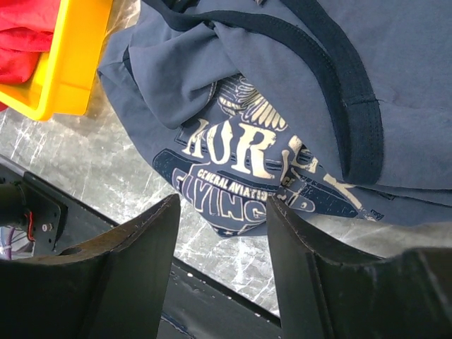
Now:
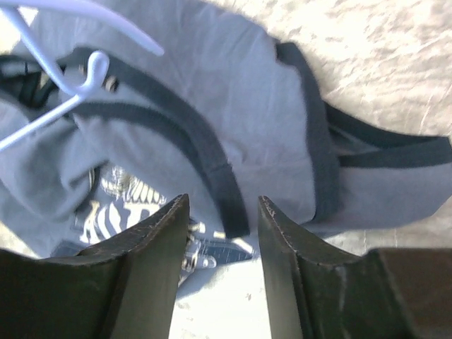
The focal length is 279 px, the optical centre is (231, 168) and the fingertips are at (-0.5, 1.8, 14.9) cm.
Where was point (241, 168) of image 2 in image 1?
[390, 107]
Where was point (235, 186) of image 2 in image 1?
[379, 124]
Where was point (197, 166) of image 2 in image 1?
[330, 99]
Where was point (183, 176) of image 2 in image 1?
[313, 106]
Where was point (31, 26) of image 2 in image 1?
out of view
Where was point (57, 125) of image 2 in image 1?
[197, 30]
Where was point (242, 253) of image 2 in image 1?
[349, 206]
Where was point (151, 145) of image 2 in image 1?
[288, 66]
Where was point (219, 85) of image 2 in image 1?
[382, 15]
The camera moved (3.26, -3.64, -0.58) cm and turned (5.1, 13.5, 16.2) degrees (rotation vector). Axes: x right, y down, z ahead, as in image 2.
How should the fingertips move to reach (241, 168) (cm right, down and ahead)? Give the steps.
In image 1: (390, 107)
Lens distortion: small
With the camera's turn undone = (390, 107) rotated by (-5.1, -13.5, -16.2) degrees = (294, 108)
Parallax in y = 108 − 168 = -60 px
Pixels from centre = 108 − 168 = -60 px
Depth = (focal length × move down − pixels from centre × move ahead) ÷ parallax = (279 × (-3.64) − (-60) × (-0.58)) ÷ (-60) = (-1015.56 − 34.8) ÷ (-60) = -1050.36 ÷ (-60) = 17.5 cm
Right of the camera = (x − centre x) × depth ÷ focal length = (241 − 231) × 17.5 ÷ 279 = 0.6 cm
Down from the camera = (y − centre y) × depth ÷ focal length = (168 − 168) × 17.5 ÷ 279 = 0.0 cm
Offset = (right, down, depth) − fingertips = (0.6, 0.0, 17.5) − (-0.5, 1.8, 14.9) = (1.1, -1.8, 2.6) cm
Between the fingers? no
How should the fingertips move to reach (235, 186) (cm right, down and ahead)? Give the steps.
In image 1: (379, 124)
Lens distortion: small
With the camera's turn undone = (379, 124) rotated by (-5.1, -13.5, -16.2) degrees = (290, 125)
Parallax in y = 125 − 186 = -61 px
Pixels from centre = 125 − 168 = -43 px
Depth = (focal length × move down − pixels from centre × move ahead) ÷ parallax = (279 × (-3.64) − (-43) × (-0.58)) ÷ (-61) = (-1015.56 − 24.94) ÷ (-61) = -1040.5 ÷ (-61) = 17.1 cm
Right of the camera = (x − centre x) × depth ÷ focal length = (235 − 231) × 17.1 ÷ 279 = 0.2 cm
Down from the camera = (y − centre y) × depth ÷ focal length = (186 − 168) × 17.1 ÷ 279 = 1.1 cm
Offset = (right, down, depth) − fingertips = (0.2, 1.1, 17.1) − (-0.5, 1.8, 14.9) = (0.7, -0.7, 2.2) cm
Between the fingers? no
